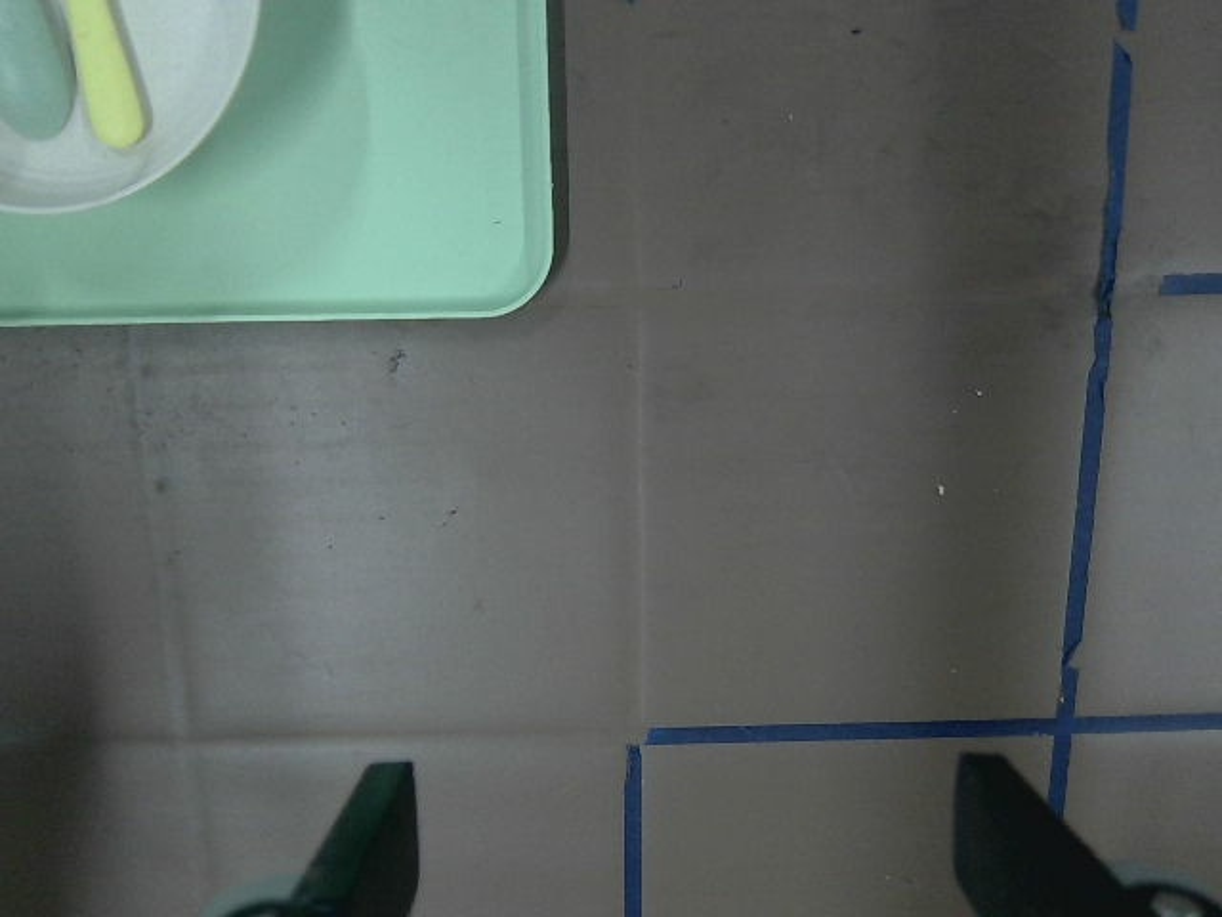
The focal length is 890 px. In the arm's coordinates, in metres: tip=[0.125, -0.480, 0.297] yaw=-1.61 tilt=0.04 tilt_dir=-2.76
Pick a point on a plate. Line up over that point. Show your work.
Plate: pixel (193, 46)
Where the gripper would land: (634, 495)
Error right in the image ≈ -0.198 m
Error up in the image ≈ 0.216 m
Image right, in the arm's axes = (cos(yaw), sin(yaw)) = (cos(-1.61), sin(-1.61)) = (-0.039, -0.999)
Image up, in the arm's axes = (-sin(yaw), cos(yaw)) = (0.999, -0.039)
Move = error right × image right + error up × image up = -0.198 × (-0.039, -0.999) + 0.216 × (0.999, -0.039) = (0.224, 0.189) m
Target = tip + move = (0.125, -0.480) + (0.224, 0.189) = (0.349, -0.291) m
Length of the move = √(0.224² + 0.189²) = 0.293 m
Lined up to begin with (within 0.02 m)? 0.293 ≥ 0.02, so no
